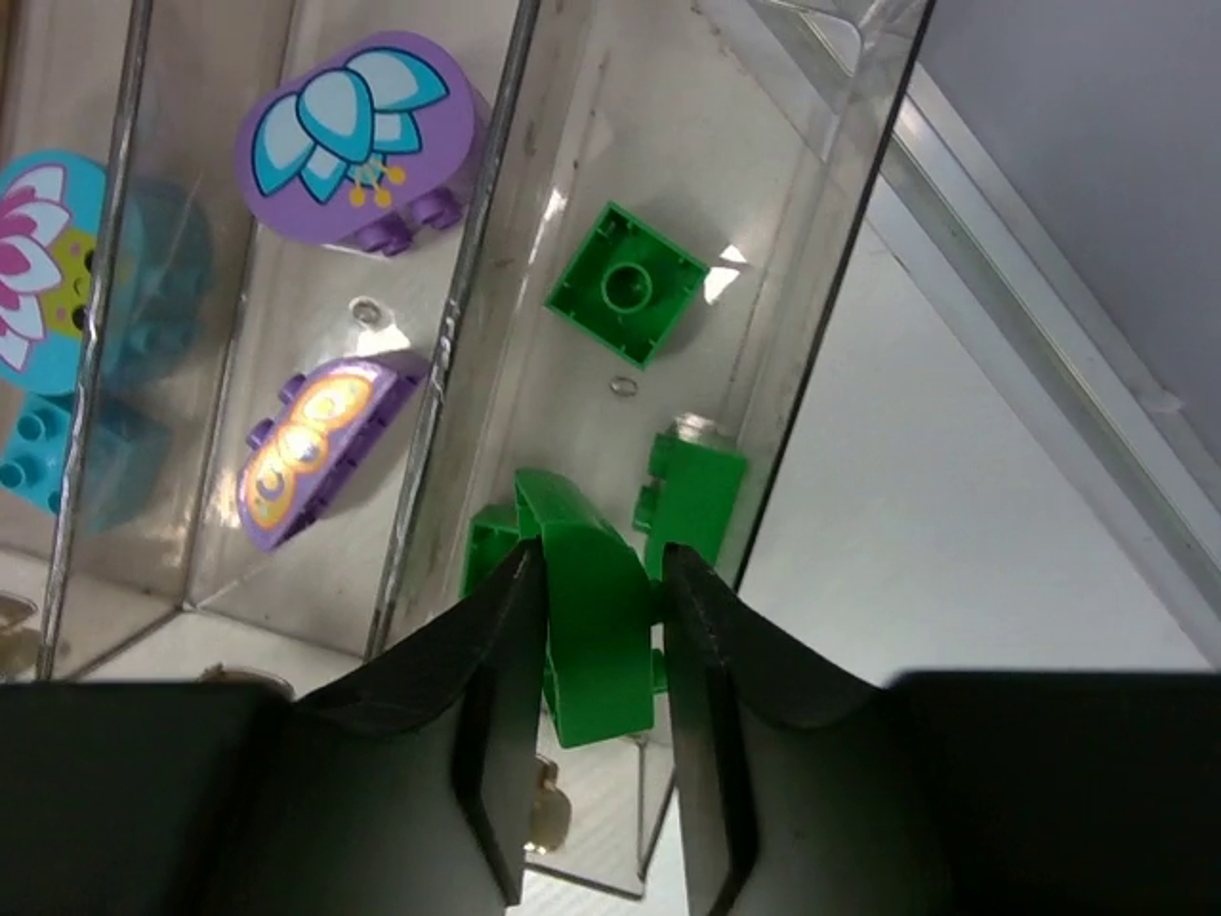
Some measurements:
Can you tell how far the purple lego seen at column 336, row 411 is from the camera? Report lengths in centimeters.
The estimated depth of the purple lego seen at column 336, row 411 from the camera is 19.5 cm.
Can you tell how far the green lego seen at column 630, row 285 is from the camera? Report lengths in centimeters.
The estimated depth of the green lego seen at column 630, row 285 from the camera is 20.2 cm.
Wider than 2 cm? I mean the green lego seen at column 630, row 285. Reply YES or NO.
YES
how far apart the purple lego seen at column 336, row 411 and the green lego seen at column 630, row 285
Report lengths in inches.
A string stretched from the purple lego seen at column 336, row 411 to the green lego seen at column 630, row 285 would measure 3.3 in.
